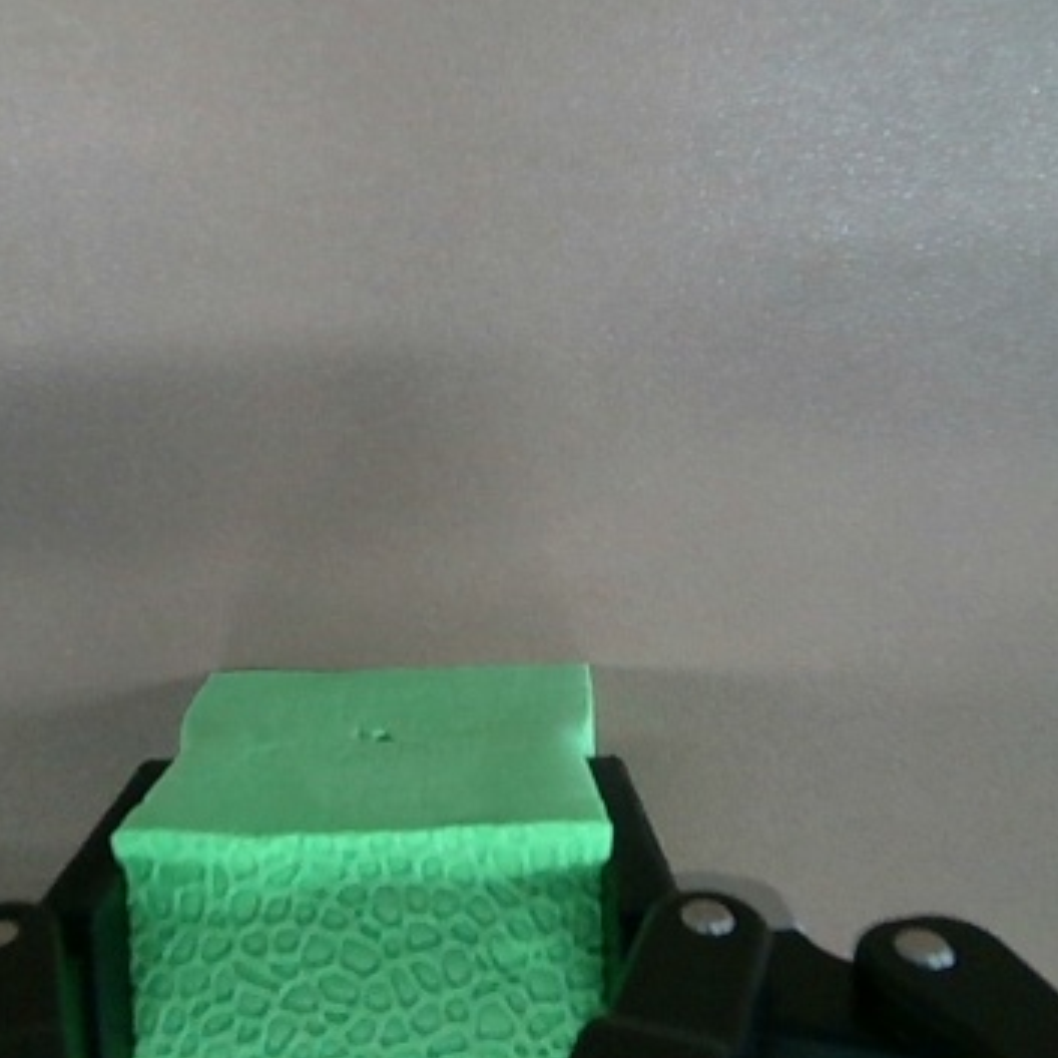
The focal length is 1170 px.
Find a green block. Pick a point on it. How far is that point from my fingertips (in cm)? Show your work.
Where the fingertips would meet: at (381, 810), depth ~ 16.4 cm
Green block: at (368, 855), depth ~ 12.9 cm
Ahead = object depth - fingertip depth = 12.9 - 16.4 = -3.5 cm
Right of the fingertips ~ 0.1 cm
Down from the fingertips ~ -0.8 cm
Total distance = sqrt(ahead**2 + right**2 + down**2) = sqrt((-3.5)**2 + 0.1**2 + (-0.8)**2) = 3.6 cm
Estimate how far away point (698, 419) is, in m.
0.180
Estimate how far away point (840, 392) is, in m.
0.178
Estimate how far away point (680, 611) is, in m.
0.182
